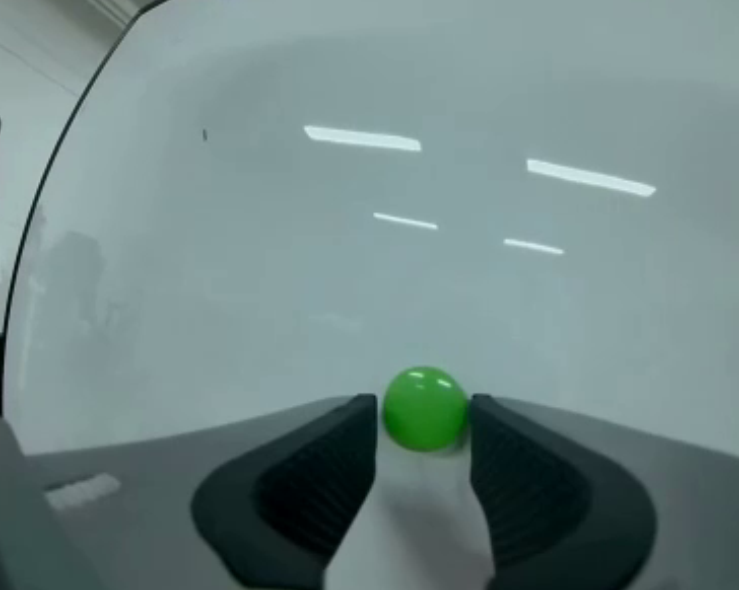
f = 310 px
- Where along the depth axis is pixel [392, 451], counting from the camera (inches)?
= 4.3
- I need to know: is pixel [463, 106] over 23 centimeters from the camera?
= No
